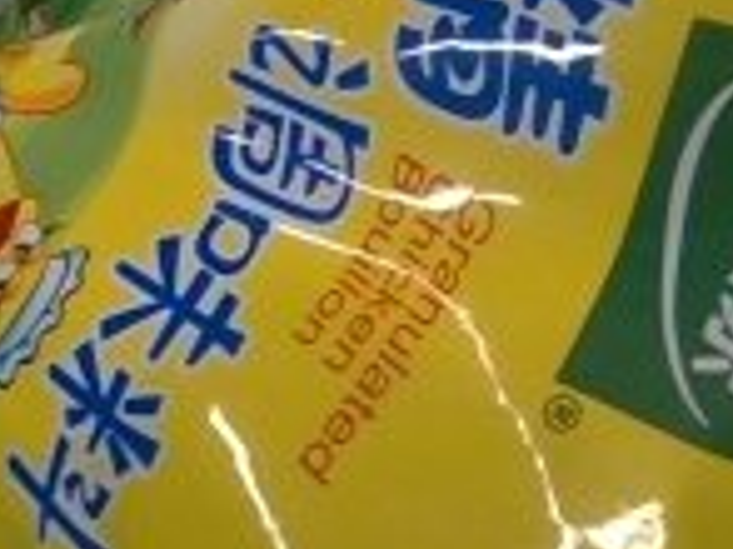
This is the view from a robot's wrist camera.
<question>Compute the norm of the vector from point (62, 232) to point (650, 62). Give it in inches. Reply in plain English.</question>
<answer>Approximately 2.6 inches.</answer>
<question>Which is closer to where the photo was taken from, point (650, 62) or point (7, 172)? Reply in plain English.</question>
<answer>Point (650, 62), I think.</answer>
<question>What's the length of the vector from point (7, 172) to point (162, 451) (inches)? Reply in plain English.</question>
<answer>Around 1.8 inches, point to point.</answer>
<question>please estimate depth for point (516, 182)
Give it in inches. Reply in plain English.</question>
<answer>It's roughly 4.2 inches from the lens.</answer>
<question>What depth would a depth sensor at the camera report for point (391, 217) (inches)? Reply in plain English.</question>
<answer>Estimated at 4.3 inches.</answer>
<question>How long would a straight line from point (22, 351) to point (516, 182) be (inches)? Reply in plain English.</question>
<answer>Around 2.2 inches.</answer>
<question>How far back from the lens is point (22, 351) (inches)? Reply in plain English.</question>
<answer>Roughly 4.6 inches from the viewpoint.</answer>
